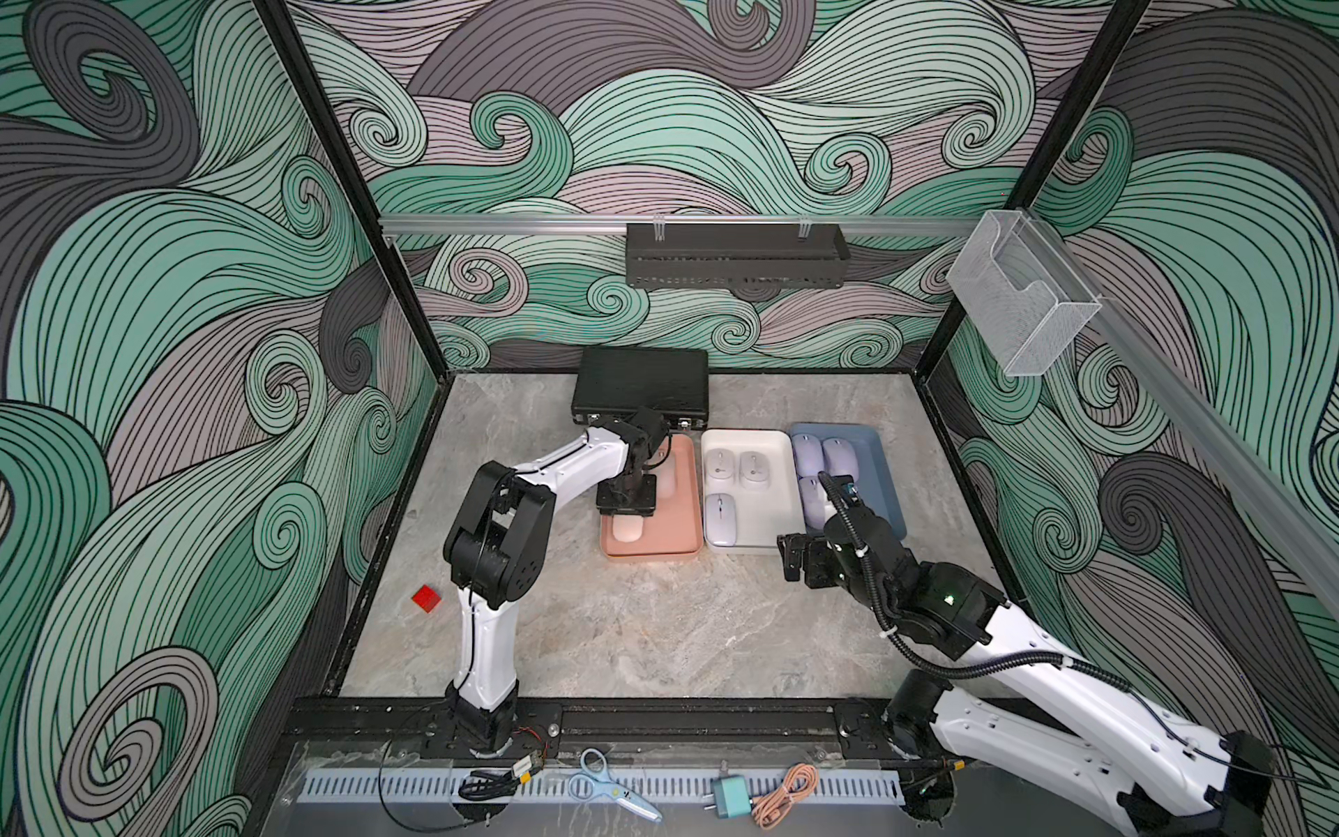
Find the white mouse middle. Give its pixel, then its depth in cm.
(720, 462), 103.7 cm
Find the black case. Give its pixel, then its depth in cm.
(681, 379), 113.0 cm
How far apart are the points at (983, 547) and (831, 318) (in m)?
0.566
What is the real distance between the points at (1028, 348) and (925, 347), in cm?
43.4
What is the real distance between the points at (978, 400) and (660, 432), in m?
0.722
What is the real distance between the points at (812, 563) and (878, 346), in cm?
76.3
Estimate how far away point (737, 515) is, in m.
0.978
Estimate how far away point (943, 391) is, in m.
1.199
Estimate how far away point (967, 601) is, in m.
0.504
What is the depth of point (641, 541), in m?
0.920
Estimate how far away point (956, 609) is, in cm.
49.9
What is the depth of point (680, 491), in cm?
100.9
